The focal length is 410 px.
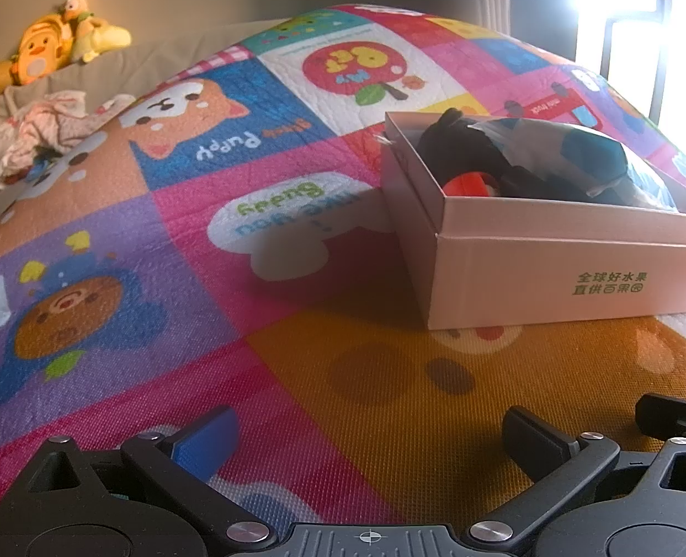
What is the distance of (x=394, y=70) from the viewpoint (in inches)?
18.32

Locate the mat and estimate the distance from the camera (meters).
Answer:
[119,300], 0.224 meters

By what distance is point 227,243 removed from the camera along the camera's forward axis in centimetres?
27.6

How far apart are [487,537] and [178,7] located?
1.520 m

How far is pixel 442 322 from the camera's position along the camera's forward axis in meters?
0.190

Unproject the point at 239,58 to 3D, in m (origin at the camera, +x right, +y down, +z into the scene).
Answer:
(-0.137, -0.287, 0.469)

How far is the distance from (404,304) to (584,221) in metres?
0.100

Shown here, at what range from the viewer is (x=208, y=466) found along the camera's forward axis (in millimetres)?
109

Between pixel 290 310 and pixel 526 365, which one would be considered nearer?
pixel 526 365

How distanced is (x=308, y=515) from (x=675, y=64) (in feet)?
10.305

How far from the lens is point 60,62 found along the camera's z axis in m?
1.008

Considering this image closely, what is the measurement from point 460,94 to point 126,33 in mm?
1147

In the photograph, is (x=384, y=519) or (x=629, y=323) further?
(x=629, y=323)

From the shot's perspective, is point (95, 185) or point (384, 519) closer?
point (384, 519)

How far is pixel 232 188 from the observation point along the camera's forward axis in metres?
0.334

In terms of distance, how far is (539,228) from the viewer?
6.67 inches

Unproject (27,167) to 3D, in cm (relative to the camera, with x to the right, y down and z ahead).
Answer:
(-82.8, -30.8, 82.0)

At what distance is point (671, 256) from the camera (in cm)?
16.8
